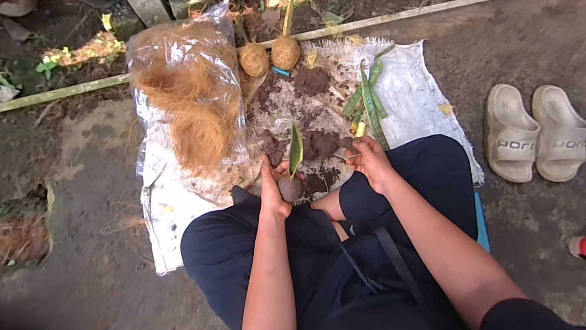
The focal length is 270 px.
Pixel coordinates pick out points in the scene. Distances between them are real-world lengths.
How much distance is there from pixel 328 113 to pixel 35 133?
32.59 inches

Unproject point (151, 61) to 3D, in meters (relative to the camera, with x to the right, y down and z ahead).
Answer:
(-0.379, -0.275, 0.718)

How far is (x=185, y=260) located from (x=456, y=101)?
878mm

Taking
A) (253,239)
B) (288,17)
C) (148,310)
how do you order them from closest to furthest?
(253,239)
(148,310)
(288,17)

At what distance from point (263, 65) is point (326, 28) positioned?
249 millimetres

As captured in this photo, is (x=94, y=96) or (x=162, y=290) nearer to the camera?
(x=162, y=290)

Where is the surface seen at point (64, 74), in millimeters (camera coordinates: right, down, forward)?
(-669, -265, 787)

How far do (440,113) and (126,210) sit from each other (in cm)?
94.3

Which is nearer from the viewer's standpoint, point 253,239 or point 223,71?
point 253,239

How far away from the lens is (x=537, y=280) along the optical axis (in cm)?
79.0

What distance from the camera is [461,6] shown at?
0.897m

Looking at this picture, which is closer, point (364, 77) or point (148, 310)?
point (148, 310)

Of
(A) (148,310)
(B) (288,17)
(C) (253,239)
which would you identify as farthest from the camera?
(B) (288,17)

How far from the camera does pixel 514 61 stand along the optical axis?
86.9 cm

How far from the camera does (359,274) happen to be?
481mm

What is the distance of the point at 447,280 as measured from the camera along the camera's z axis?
0.411 meters

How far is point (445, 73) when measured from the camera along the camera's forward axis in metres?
0.847

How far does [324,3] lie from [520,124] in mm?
699

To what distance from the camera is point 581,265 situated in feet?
2.570

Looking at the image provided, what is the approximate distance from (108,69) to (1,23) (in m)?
0.366

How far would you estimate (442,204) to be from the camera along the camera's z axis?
57.3cm

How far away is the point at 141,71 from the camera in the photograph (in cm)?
71.6

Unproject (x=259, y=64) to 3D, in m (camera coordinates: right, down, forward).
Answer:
(-0.095, -0.280, 0.752)
